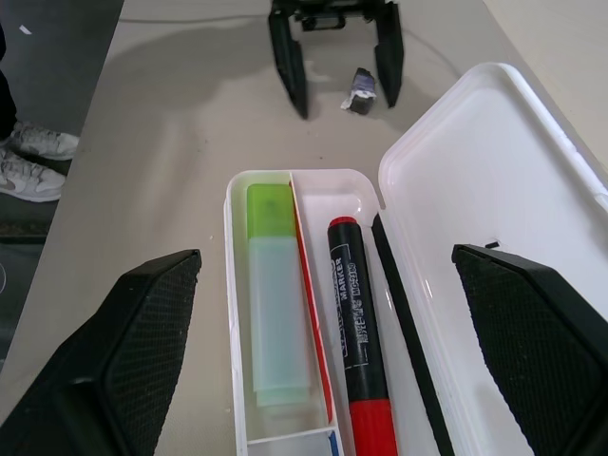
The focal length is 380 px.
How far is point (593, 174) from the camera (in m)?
0.14
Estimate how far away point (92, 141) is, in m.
0.25
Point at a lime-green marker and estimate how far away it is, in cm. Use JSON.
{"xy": [271, 295], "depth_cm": 18.9}
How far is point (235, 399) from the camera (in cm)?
17.0
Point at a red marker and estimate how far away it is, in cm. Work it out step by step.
Location: (354, 363)
Opposite edges: (341, 340), (377, 335)
Size in the image = sqrt((377 - 341)^2 + (340 - 335)^2) = 36 px
Physical size ≈ 1.7 cm
Depth = focal length * physical size / size in the image = 380 * 1.7 / 36 = 17.9 cm
